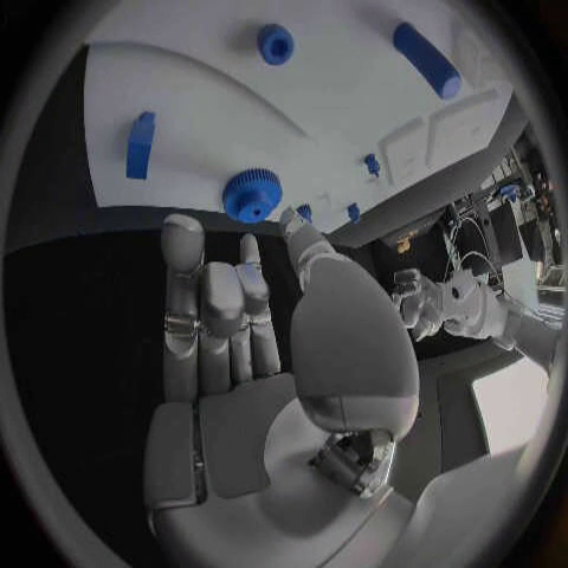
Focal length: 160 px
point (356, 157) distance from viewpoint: 14 centimetres
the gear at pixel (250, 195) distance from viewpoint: 13 centimetres
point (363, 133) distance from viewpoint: 11 centimetres
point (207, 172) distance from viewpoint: 11 centimetres
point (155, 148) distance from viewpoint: 7 centimetres
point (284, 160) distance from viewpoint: 13 centimetres
